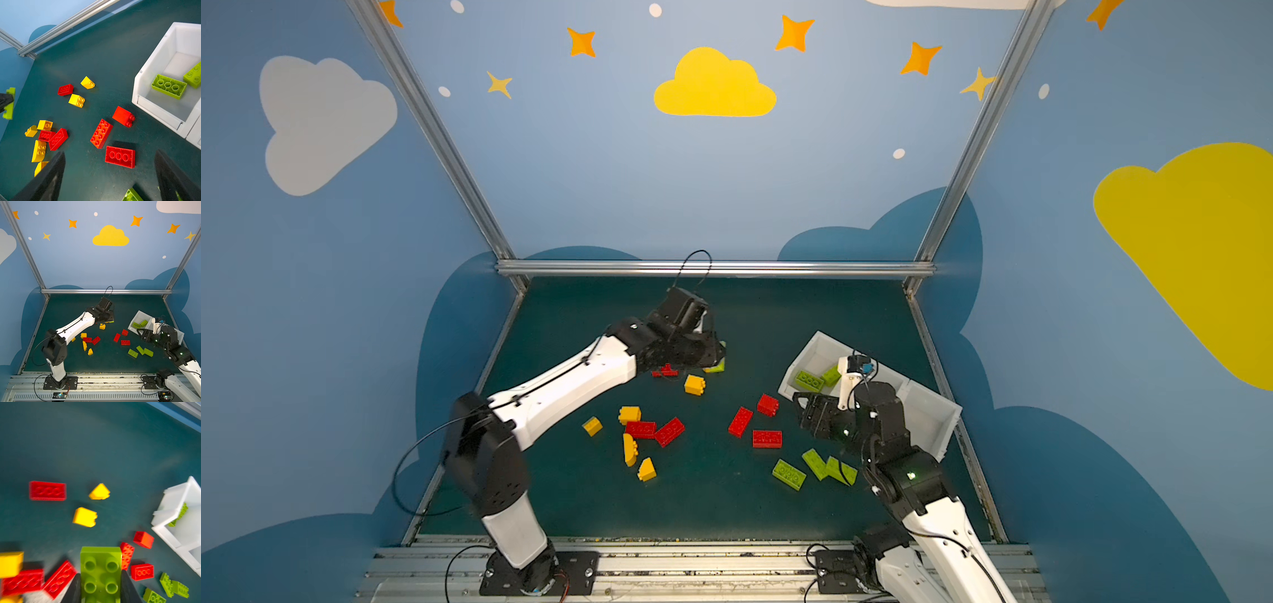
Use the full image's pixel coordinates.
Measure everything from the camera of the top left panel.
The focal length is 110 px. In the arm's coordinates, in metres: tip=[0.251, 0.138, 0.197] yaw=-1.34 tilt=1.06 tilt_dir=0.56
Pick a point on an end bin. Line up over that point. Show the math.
End bin: at (159, 111)
Going straight down, the gripper lands at: (149, 158)
Gap right in the image ≈ 0.043 m
Gap up in the image ≈ 0.074 m
Image right, in the arm's axes = (cos(yaw), sin(yaw)) = (cos(-1.34), sin(-1.34)) = (0.229, -0.973)
Image up, in the arm's axes = (-sin(yaw), cos(yaw)) = (0.973, 0.229)
Move = gap right * image right + gap up * image up = 0.043 * (0.229, -0.973) + 0.074 * (0.973, 0.229) = (0.082, -0.025) m
Goal = tip + move = (0.251, 0.138) + (0.082, -0.025) = (0.333, 0.113) m
Length of the move = sqrt(0.082^2 + (-0.025)^2) = 0.086 m
Lined up to begin with (within 0.02 m)? 0.086 >= 0.02, so no
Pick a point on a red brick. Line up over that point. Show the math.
Red brick: at (119, 156)
Going straight down, the gripper lands at: (149, 158)
Gap right in the image ≈ -0.060 m
Gap up in the image ≈ 0.003 m
Image right, in the arm's axes = (cos(yaw), sin(yaw)) = (cos(-1.34), sin(-1.34)) = (0.229, -0.973)
Image up, in the arm's axes = (-sin(yaw), cos(yaw)) = (0.973, 0.229)
Move = gap right * image right + gap up * image up = -0.060 * (0.229, -0.973) + 0.003 * (0.973, 0.229) = (-0.011, 0.059) m
Goal = tip + move = (0.251, 0.138) + (-0.011, 0.059) = (0.240, 0.197) m
Length of the move = sqrt((-0.011)^2 + 0.059^2) = 0.060 m
Lined up to begin with (within 0.02 m)? 0.060 >= 0.02, so no
